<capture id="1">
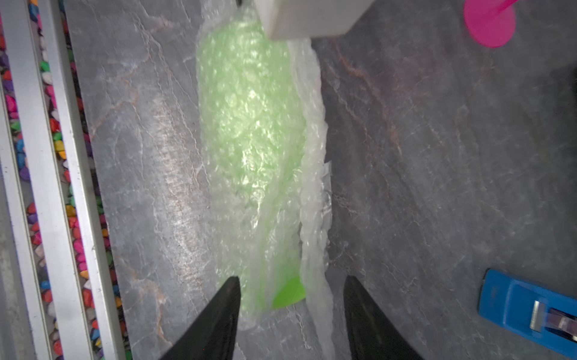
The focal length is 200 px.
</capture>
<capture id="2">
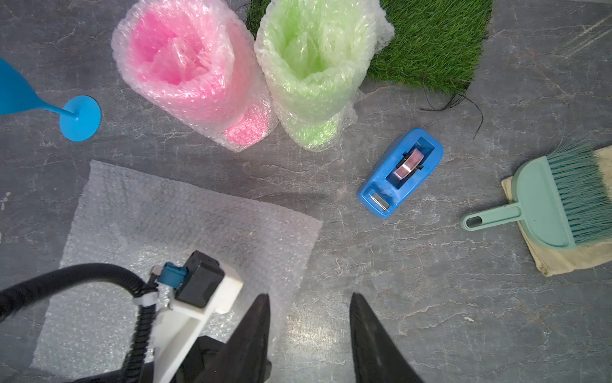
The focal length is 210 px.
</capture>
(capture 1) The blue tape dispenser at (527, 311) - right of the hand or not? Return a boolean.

True

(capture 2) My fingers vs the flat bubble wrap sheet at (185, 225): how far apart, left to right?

19.3 cm left.

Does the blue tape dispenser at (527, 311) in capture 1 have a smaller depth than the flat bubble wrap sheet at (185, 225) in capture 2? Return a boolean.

True

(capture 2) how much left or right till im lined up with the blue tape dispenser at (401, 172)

11.8 cm right.

